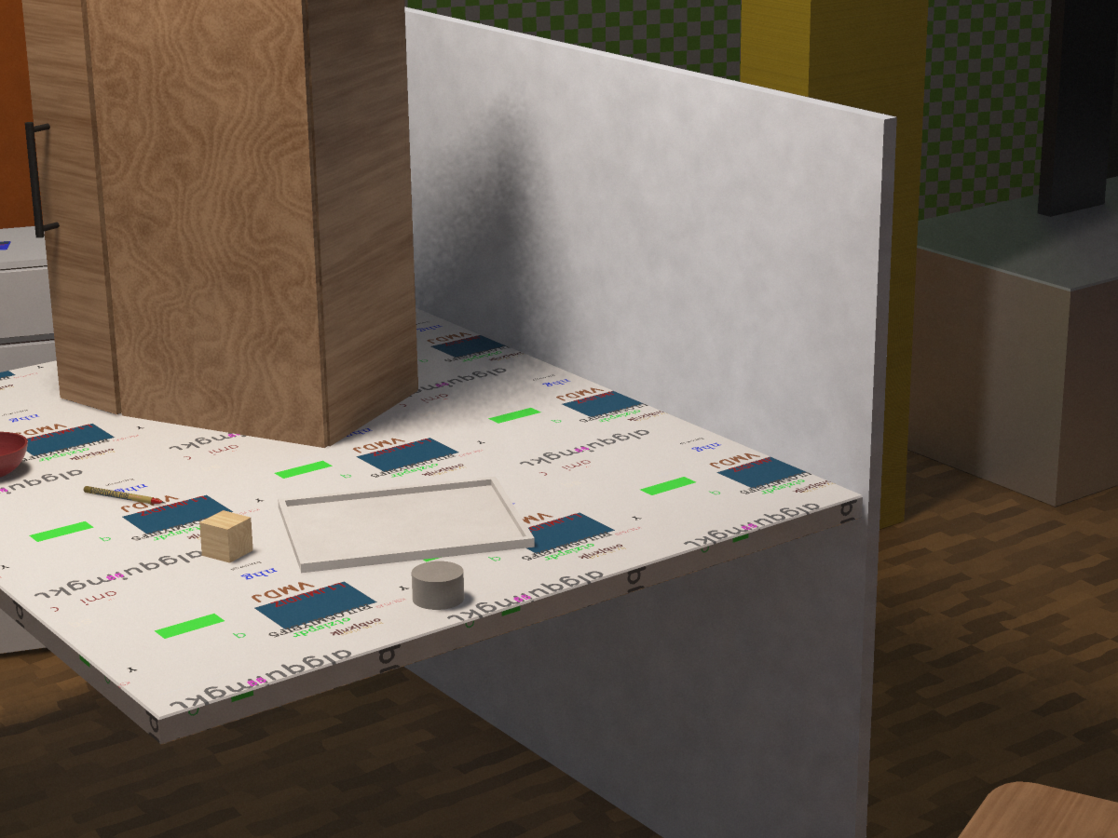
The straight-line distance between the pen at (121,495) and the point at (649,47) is 329 cm.
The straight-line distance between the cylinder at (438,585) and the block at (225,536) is 28 cm.
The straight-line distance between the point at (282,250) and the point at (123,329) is 29 cm.
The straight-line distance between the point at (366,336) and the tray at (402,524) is 39 cm.
